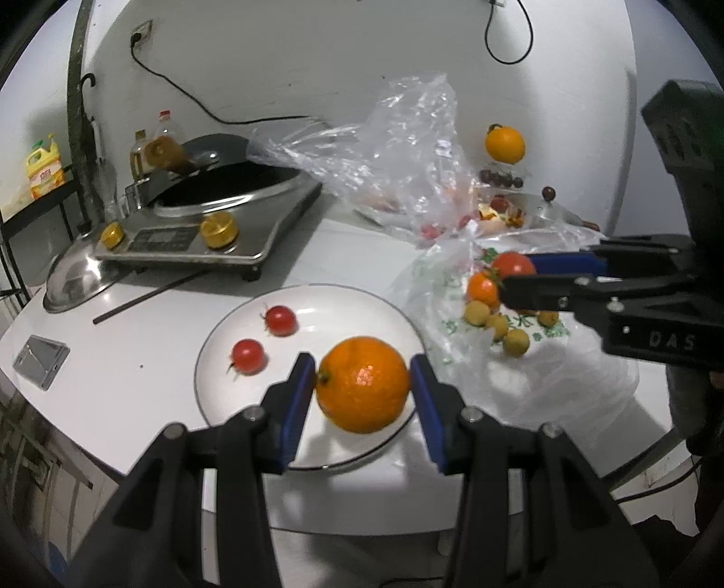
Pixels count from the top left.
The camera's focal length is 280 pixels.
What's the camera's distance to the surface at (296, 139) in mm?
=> 457 millimeters.
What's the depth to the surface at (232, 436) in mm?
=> 64 millimeters.
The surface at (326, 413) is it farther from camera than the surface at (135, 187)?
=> No.
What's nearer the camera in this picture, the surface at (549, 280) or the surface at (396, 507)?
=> The surface at (549, 280).
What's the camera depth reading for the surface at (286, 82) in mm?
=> 523 millimeters.
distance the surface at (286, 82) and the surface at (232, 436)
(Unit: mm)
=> 738 millimeters.
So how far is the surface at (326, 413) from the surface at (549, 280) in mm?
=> 119 millimeters.
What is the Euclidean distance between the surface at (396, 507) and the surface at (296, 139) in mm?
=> 549 millimeters.
